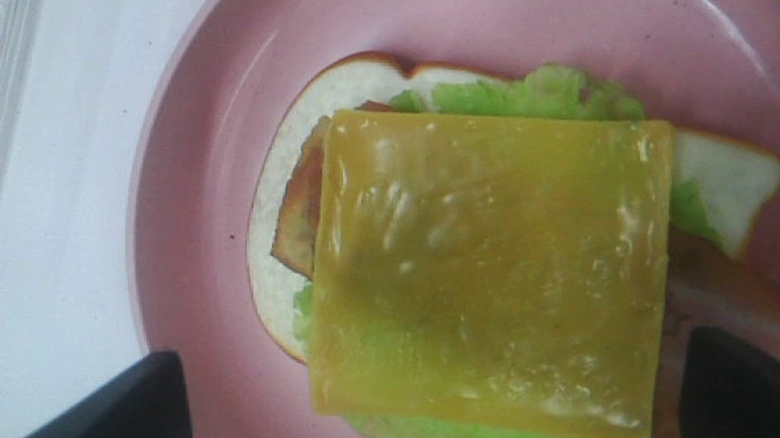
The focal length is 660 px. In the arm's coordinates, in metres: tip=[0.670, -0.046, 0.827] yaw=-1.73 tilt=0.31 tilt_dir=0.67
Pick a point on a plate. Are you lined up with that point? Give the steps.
Plate: at (717, 21)
Going straight down, the gripper lands at: (458, 315)
Error right in the image ≈ 0.062 m
Error up in the image ≈ 0.074 m
Image right, in the arm's axes = (cos(yaw), sin(yaw)) = (cos(-1.73), sin(-1.73)) = (-0.159, -0.987)
Image up, in the arm's axes = (-sin(yaw), cos(yaw)) = (0.987, -0.159)
Move = error right × image right + error up × image up = 0.062 × (-0.159, -0.987) + 0.074 × (0.987, -0.159) = (0.063, -0.073) m
New position = tip + move = (0.670, -0.046) + (0.063, -0.073) = (0.733, -0.119) m
Distance to move = √(0.063² + (-0.073)²) = 0.096 m
Lined up (within 0.02 m)? 0.096 ≥ 0.02, so no
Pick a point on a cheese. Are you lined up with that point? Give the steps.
Cheese: at (491, 259)
Going straight down, the gripper lands at: (458, 315)
Error right in the image ≈ 0.008 m
Error up in the image ≈ 0.014 m
Image right, in the arm's axes = (cos(yaw), sin(yaw)) = (cos(-1.73), sin(-1.73)) = (-0.159, -0.987)
Image up, in the arm's axes = (-sin(yaw), cos(yaw)) = (0.987, -0.159)
Move = error right × image right + error up × image up = 0.008 × (-0.159, -0.987) + 0.014 × (0.987, -0.159) = (0.013, -0.010) m
New position = tip + move = (0.670, -0.046) + (0.013, -0.010) = (0.683, -0.056) m
Distance to move = √(0.013² + (-0.010)²) = 0.016 m
Lined up (within 0.02 m)? 0.016 < 0.02, so yes
